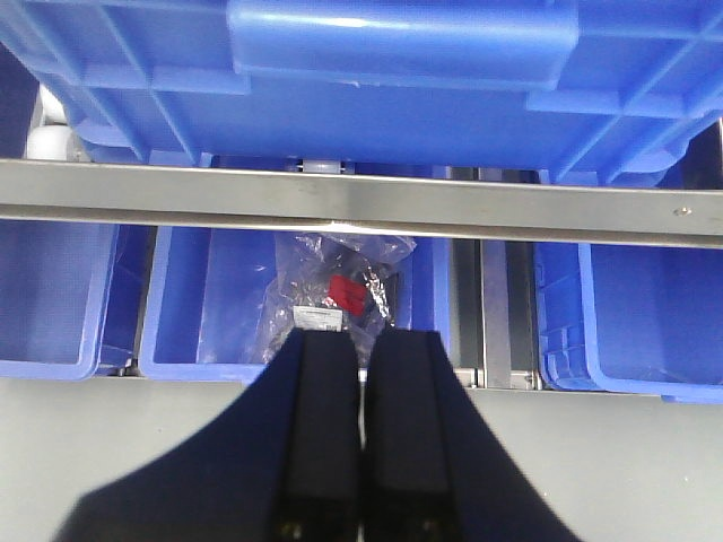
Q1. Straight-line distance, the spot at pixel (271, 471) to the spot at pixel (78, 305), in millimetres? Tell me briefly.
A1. Roughly 862 mm.

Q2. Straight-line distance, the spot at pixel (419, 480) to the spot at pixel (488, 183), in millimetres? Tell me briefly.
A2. Roughly 241 mm.

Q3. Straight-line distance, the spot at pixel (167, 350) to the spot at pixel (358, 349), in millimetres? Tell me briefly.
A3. Roughly 260 mm.

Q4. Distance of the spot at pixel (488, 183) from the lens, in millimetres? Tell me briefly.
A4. Roughly 298 mm.

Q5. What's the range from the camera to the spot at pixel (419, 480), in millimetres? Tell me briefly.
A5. It's roughly 75 mm from the lens.

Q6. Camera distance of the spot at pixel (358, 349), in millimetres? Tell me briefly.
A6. Approximately 794 mm.

